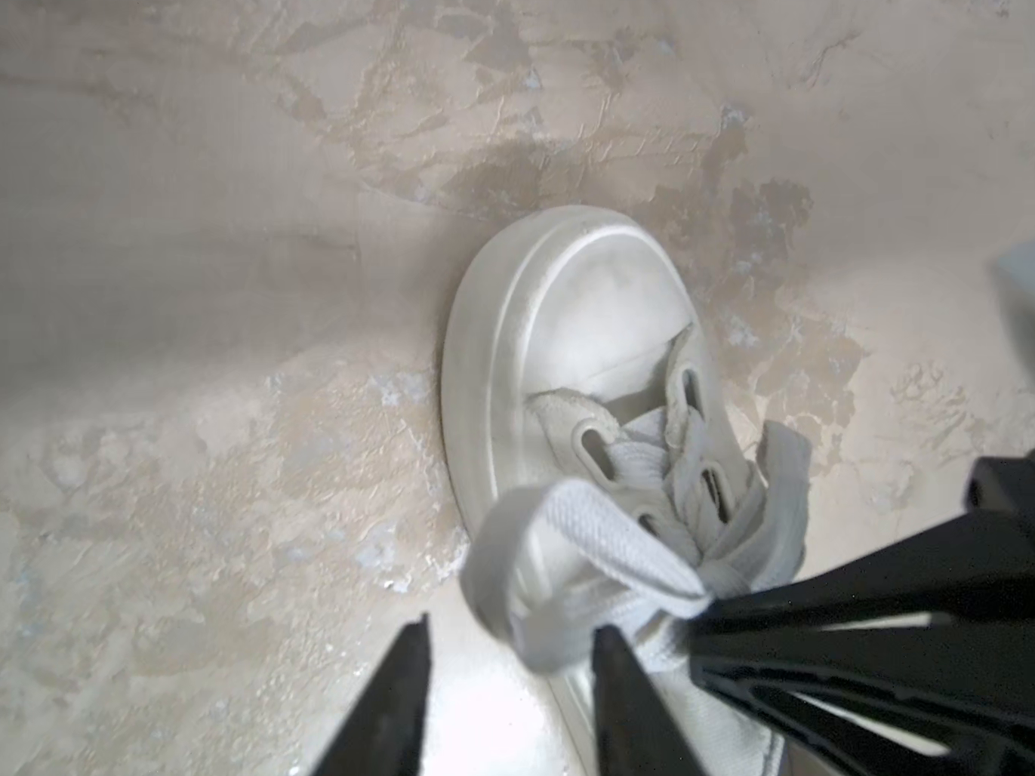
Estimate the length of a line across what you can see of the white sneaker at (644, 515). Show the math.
Physical size ≈ 11.1 cm
Edge pixels: (456, 496), (803, 532)
Apparent size = sqrt((803 - 456)^2 + (532 - 496)^2) = 349 px
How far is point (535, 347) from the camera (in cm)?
15.4
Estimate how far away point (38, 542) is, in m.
0.142
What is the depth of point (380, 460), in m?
0.179
